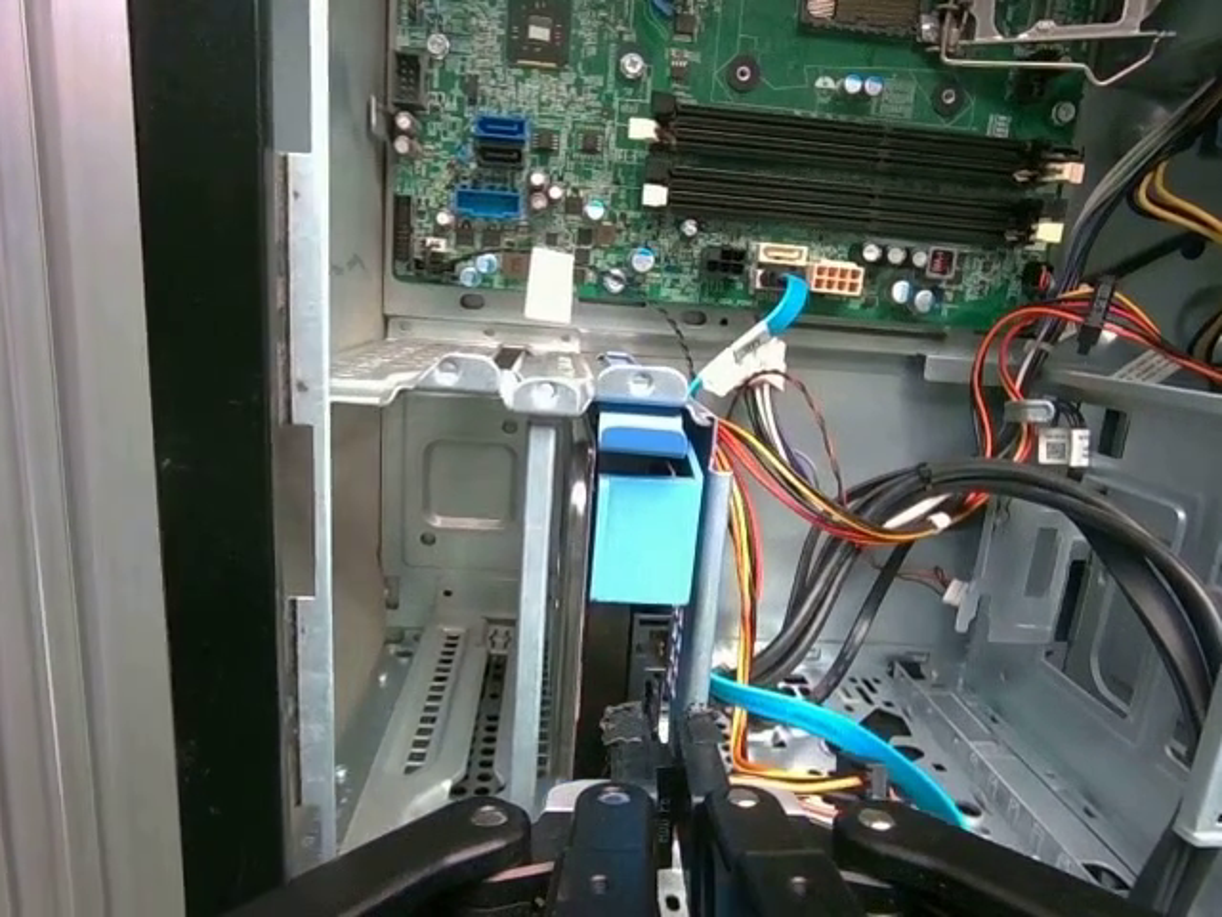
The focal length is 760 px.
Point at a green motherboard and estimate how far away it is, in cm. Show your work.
Pixel: (541, 104)
Edge pixels: (392, 153), (1005, 165)
Apparent size = √((1005 - 392)² + (165 - 153)²) = 613 px
Real size ≈ 22.0 cm
Depth = focal length · real size / apparent size = 760 · 22.0 / 613 = 27.3 cm
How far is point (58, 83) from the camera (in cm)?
26.8
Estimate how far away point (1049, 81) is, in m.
0.271
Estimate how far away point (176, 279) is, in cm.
12.0
